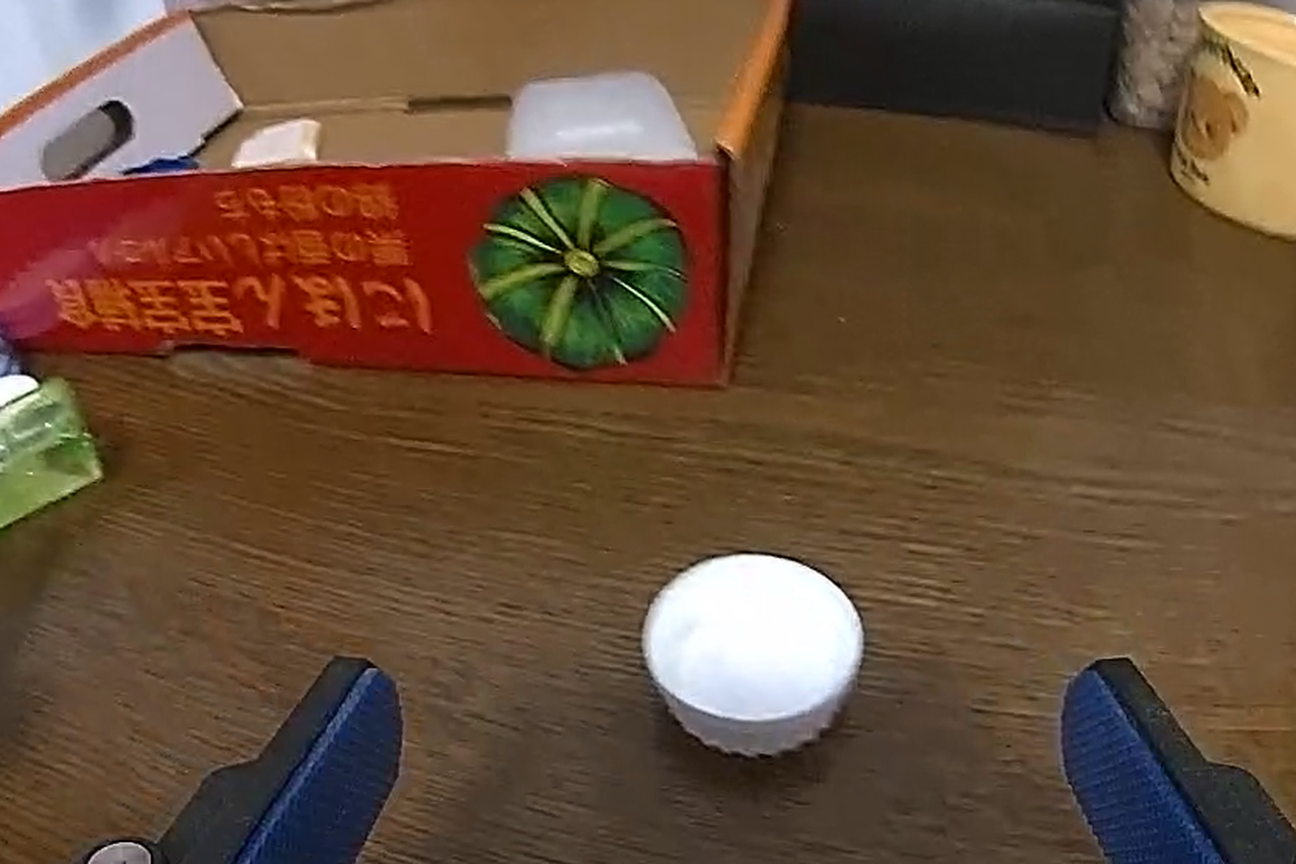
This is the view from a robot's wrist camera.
Prompt: How about the white lid at [751, 648], does it exceed 100 millimetres across?
Response: nope

Prompt: Say the depth of the white lid at [751, 648]. Give it in millimeters. Roughly is fine. Don't use digits.
Response: one hundred seventy-five millimetres

